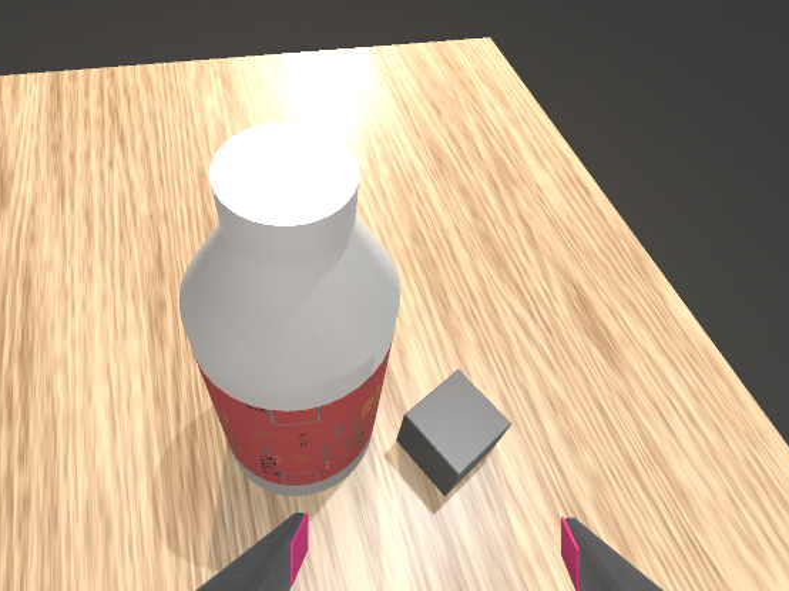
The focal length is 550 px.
Query: What's the hand-relative offset to the bottle at x=291, y=308? (in m) Digits only. Count left and down and forward as positive.
Result: (0.032, -0.059, -0.018)
Query: Is the spot at x=157, y=570 on the gripper's line, within 0.05 m? Return a boolean.
Result: False
Query: Should the end effector go left or right so it's aligned with the spot at x=386, y=126?
Result: left
Query: how far sideways is the cube at x=452, y=430 from the tool tip
(in m) Digits only. Count left as positive.
Result: -0.006
Query: How far does the hand have to reach forward to get level with the cube at x=452, y=430? (in m) Digits only.
Result: 0.063
Query: What's the offset between my fingertips and the spot at x=406, y=204, per axis of my own frame? (in m) Digits only. Count left and down and forward as positive.
Result: (0.016, -0.098, 0.167)
